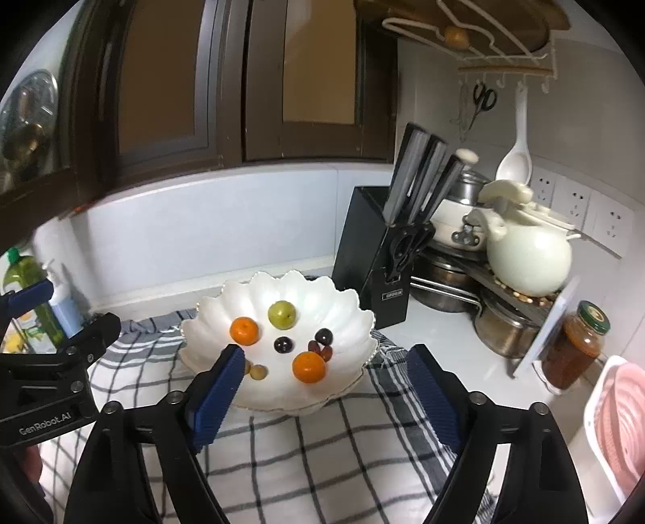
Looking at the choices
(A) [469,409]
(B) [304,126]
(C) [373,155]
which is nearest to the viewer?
(A) [469,409]

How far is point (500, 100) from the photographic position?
0.287 metres

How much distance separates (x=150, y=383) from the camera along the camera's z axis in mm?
293

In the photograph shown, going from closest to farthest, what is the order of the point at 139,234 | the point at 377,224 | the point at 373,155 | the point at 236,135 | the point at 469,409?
1. the point at 469,409
2. the point at 377,224
3. the point at 139,234
4. the point at 236,135
5. the point at 373,155

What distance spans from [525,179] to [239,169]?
0.526 m

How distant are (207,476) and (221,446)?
0.047 m

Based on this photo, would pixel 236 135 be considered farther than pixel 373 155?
No

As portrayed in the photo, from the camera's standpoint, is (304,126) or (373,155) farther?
(373,155)

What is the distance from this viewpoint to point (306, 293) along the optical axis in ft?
1.474

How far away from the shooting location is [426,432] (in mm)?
256

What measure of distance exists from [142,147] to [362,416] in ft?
2.218

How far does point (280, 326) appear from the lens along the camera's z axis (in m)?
0.404

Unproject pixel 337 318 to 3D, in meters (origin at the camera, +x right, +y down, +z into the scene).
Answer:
(0.019, 0.068, 0.413)

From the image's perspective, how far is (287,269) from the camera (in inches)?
20.43

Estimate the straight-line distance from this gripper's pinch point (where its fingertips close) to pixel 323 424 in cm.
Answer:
21.0

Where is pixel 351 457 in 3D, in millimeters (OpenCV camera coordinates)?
(29, 211, 236)

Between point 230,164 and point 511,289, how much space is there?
1.825 ft

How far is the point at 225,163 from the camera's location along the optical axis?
430 millimetres

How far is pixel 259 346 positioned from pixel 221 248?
203 mm

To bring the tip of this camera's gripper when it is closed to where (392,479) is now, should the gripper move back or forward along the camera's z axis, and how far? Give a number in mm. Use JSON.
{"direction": "forward", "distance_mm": 77}

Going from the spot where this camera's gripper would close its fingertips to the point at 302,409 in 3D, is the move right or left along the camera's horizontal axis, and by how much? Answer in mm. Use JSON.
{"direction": "left", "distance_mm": 25}

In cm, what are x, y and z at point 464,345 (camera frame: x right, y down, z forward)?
(25.5, 12.5, 39.6)

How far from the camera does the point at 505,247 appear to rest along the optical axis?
0.972 feet

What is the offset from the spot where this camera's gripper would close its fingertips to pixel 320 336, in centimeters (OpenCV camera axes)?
(-1.0, 5.6, 25.2)

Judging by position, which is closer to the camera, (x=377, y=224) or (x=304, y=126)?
(x=377, y=224)

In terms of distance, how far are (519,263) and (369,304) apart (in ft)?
0.819

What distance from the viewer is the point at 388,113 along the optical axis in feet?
1.616
